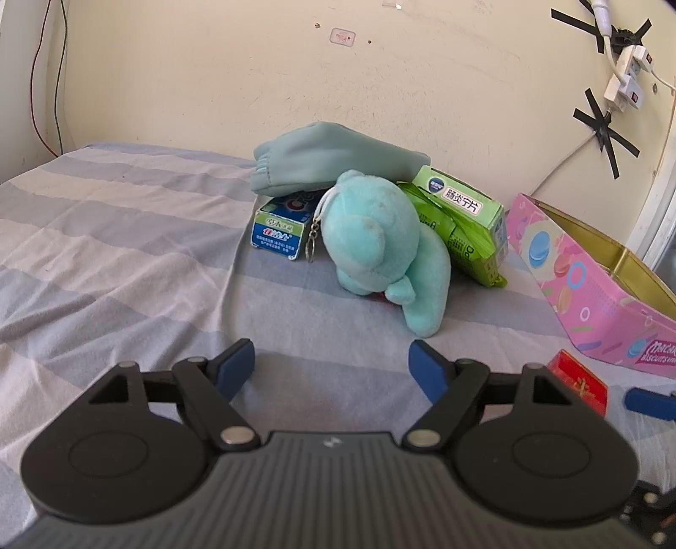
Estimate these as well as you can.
I want to know how far the folded teal cloth seen at (334,156) is from the camera. Measure in meters. Number only.
0.180
I want to know how far the striped bed seen at (106,220) is from the camera. Measure in meters. Number only.
0.212
I want to know how far the spot at pixel (382,391) is from the camera. Measure in meters. Number only.
0.147
I want to know how far the teal plush bear seen at (380,237) is from the camera. Measure in meters. Number only.
0.145
